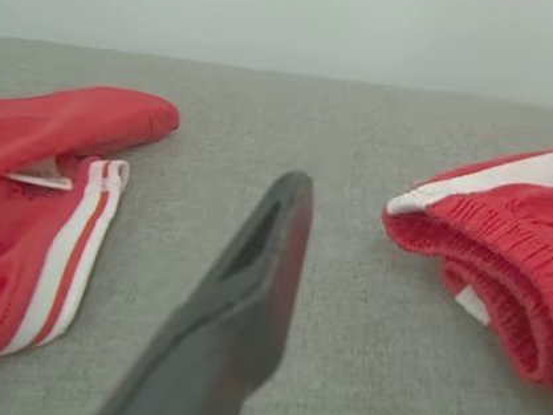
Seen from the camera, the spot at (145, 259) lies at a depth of 26.8 centimetres.
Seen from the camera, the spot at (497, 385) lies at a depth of 21.9 centimetres.
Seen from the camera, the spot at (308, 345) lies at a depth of 23.3 centimetres.
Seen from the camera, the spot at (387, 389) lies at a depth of 21.9 centimetres.
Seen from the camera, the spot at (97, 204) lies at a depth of 27.8 centimetres.
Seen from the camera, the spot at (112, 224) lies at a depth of 28.5 centimetres.
